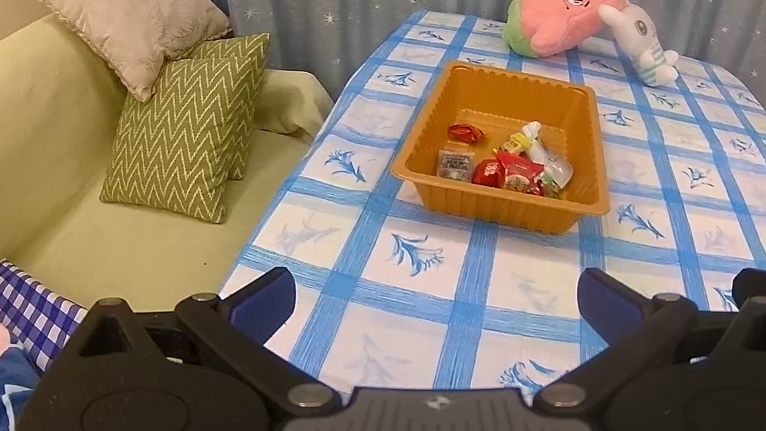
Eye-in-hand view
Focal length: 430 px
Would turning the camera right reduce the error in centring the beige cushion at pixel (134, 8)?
No
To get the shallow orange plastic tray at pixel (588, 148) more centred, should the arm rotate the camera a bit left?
No
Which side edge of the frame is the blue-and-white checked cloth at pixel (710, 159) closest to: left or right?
Right
